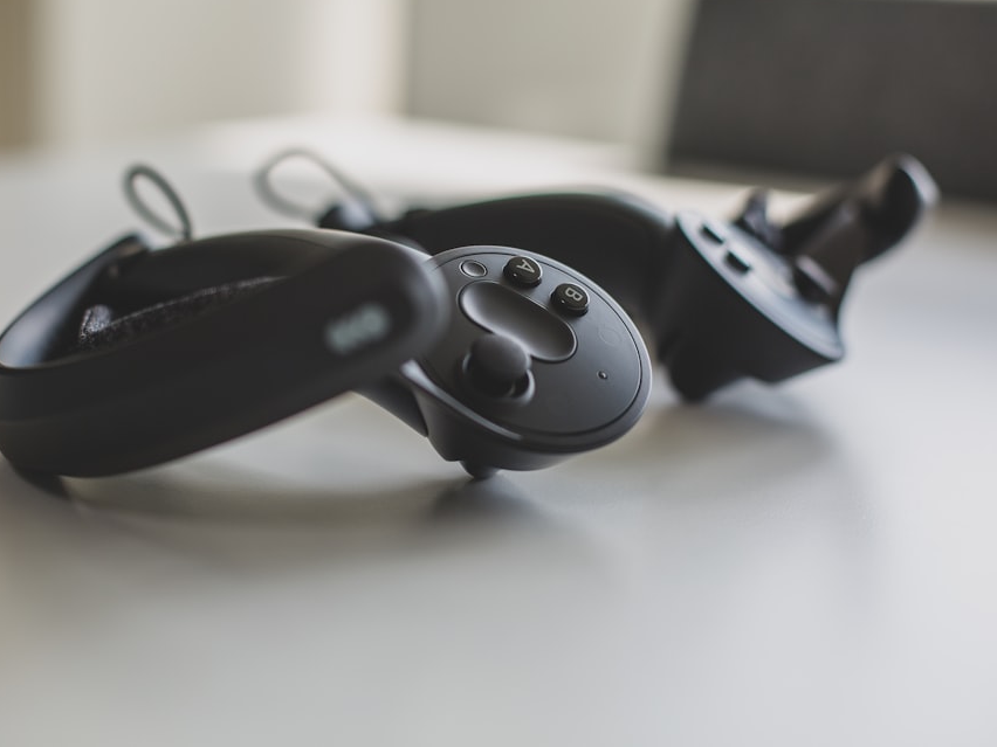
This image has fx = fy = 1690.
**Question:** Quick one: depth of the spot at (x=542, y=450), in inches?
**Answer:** 15.1 inches

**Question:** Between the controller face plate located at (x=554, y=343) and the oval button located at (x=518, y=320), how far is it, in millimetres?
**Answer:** 10 millimetres

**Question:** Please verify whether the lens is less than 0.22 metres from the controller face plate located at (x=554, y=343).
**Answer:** No

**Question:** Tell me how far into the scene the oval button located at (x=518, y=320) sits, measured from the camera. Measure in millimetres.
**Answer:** 409 millimetres

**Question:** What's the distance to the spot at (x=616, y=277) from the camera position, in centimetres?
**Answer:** 51.5 centimetres

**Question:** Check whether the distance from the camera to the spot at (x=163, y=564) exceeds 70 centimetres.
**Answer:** No

